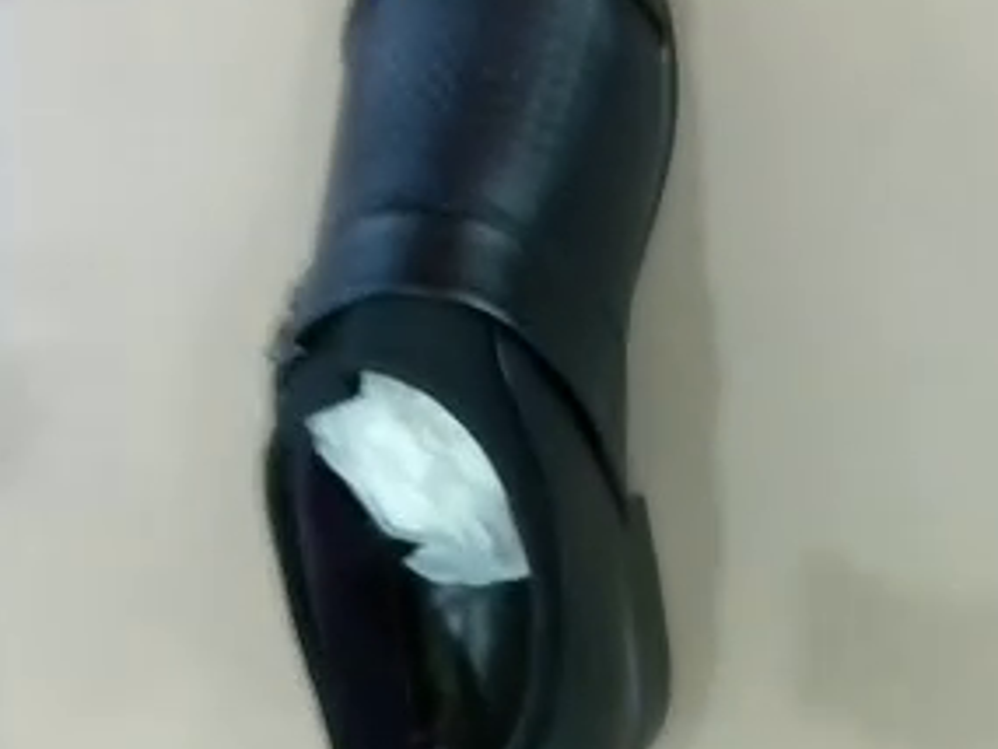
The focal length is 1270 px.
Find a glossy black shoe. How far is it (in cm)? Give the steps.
Position in the image: (509, 54)
Endpoints: (294, 297), (626, 301)
Apparent size = sqrt((626 - 294)^2 + (301 - 297)^2) = 332 px
Real size: about 7.2 cm
Depth = focal length * real size / apparent size = 1270 * 7.2 / 332 = 27.5 cm
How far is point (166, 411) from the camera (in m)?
0.38
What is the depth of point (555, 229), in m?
0.26
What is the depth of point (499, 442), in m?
0.24
